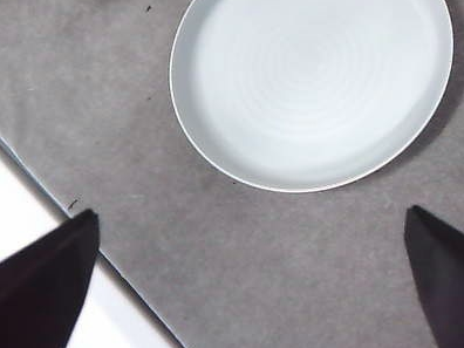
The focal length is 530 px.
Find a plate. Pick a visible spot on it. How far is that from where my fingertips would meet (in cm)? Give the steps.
Where the fingertips would meet: at (256, 224), depth ≈ 12.3 cm
Plate: at (311, 58), depth ≈ 35.4 cm
Ahead = object depth - fingertip depth = 35.4 - 12.3 = 23.1 cm
Right of the fingertips ≈ 3.9 cm
Down from the fingertips ≈ -5.7 cm
Straight-line distance = sqrt(ahead^2 + right^2 + down^2) = sqrt(23.1^2 + 3.9^2 + (-5.7)^2) = 24.1 cm
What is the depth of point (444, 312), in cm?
10.2
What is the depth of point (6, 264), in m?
0.095
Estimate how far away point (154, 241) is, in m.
0.350
